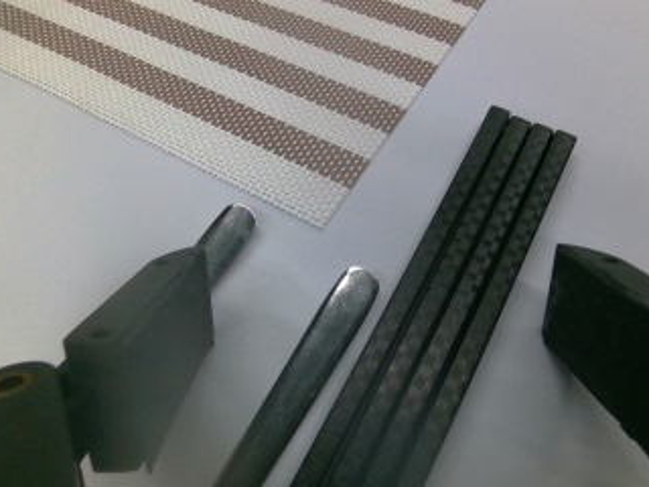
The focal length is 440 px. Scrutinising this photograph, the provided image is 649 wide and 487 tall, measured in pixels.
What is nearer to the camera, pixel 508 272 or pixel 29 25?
pixel 508 272

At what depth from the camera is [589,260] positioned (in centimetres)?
7.6

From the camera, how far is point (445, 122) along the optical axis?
0.131m

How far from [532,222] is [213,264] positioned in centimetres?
8.0

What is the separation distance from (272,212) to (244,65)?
5.8cm

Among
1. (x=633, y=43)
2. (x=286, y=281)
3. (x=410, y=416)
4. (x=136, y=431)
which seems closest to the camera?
(x=136, y=431)

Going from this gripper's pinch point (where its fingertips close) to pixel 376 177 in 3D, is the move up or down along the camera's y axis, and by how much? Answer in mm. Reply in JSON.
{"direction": "up", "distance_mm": 25}

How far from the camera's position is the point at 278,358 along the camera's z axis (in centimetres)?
10.1

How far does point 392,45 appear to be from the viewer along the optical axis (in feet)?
0.485

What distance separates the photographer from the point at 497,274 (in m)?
0.102

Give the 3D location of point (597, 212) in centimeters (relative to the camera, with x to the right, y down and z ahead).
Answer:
(7.3, -0.8, 11.4)

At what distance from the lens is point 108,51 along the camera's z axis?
15.2cm

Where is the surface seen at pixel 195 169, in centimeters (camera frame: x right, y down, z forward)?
(-3.7, -2.1, 12.7)

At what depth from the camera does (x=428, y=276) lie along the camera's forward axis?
103 mm

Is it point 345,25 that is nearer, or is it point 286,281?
point 286,281

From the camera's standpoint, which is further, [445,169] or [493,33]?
[493,33]

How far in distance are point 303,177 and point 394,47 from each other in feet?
0.199

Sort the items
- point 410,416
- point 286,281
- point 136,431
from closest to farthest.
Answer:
point 136,431, point 410,416, point 286,281

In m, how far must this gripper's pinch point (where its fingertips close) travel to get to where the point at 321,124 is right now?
0.049

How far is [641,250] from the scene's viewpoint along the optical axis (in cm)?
10.9

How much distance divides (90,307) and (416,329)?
78mm

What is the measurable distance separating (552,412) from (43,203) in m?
0.139

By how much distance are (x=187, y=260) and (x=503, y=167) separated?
84mm

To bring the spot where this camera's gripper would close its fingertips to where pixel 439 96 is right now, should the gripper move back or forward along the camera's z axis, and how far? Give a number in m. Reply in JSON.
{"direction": "forward", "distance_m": 0.024}

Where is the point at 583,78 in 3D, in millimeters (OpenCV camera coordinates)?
(83, -53, 138)

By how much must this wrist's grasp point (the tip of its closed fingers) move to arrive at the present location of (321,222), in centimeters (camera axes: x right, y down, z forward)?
(-1.3, -1.2, 0.5)

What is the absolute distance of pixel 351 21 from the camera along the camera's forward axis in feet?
0.507
